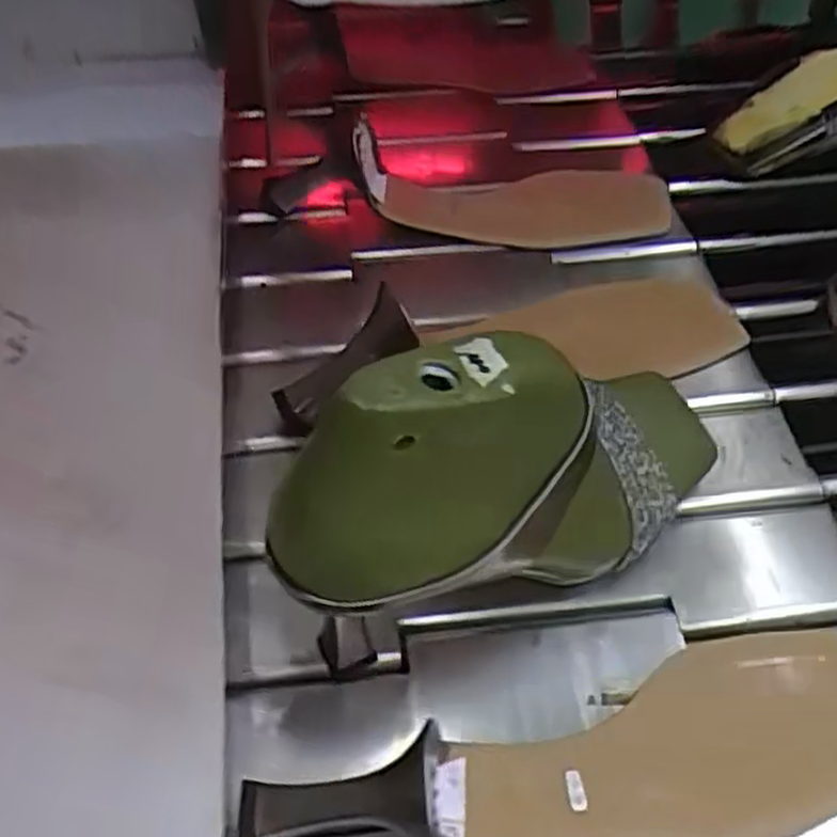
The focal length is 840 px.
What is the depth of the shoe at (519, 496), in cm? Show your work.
Edges: (265, 525), (715, 443)
Physical size across the line of sight ≈ 18.8 cm
Apparent size = √((715 - 265)² + (525 - 443)²) = 457 px
Depth = focal length × physical size / apparent size = 840 × 18.8 / 457 = 34.6 cm
